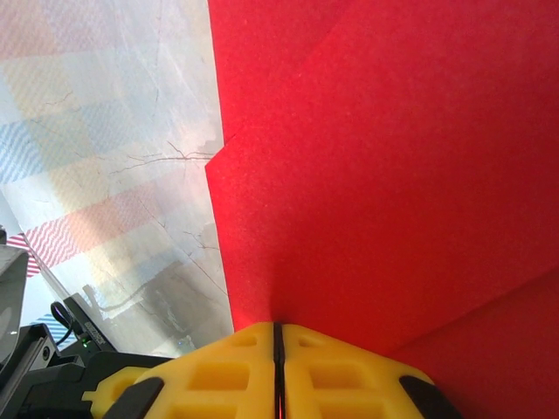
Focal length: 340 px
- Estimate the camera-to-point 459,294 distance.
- 5.1 cm
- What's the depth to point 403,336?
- 6.2 cm
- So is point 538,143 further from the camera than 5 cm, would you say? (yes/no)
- No
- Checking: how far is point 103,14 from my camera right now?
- 8.9 cm
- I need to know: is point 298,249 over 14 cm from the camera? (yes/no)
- No
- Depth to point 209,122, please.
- 7.7 cm
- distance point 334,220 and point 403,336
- 2.5 cm
